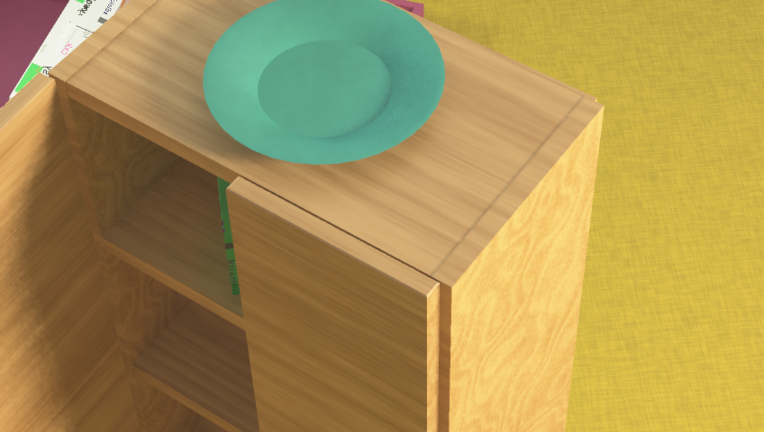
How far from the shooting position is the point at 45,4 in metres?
2.197

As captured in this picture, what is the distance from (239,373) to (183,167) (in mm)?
191

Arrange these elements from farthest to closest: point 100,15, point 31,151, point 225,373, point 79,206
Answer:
point 100,15
point 225,373
point 79,206
point 31,151

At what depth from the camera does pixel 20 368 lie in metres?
1.250

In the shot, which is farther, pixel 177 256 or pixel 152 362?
pixel 152 362

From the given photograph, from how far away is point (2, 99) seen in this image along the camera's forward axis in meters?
2.085

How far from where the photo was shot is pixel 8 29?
216.7 centimetres

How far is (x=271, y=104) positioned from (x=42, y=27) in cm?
113.8

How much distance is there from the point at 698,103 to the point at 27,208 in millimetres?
1111

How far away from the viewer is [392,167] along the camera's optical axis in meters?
1.073

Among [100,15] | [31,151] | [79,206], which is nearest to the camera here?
[31,151]

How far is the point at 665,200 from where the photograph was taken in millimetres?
1960

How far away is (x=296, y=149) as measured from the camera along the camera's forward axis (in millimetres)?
1067

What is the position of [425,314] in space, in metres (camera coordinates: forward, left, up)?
(1.020, -0.027, -0.061)

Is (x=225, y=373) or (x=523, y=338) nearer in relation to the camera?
(x=523, y=338)

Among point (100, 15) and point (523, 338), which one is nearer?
point (523, 338)

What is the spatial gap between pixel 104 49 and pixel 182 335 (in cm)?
34.0

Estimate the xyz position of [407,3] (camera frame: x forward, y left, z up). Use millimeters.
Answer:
(2013, -31, 260)

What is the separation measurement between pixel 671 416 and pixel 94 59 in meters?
0.867

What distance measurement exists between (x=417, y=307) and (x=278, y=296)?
13.6cm

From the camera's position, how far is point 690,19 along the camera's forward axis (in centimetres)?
215.8

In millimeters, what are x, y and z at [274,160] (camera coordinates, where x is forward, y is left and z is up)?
(1079, 70, 36)

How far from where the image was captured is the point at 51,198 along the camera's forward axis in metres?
1.191
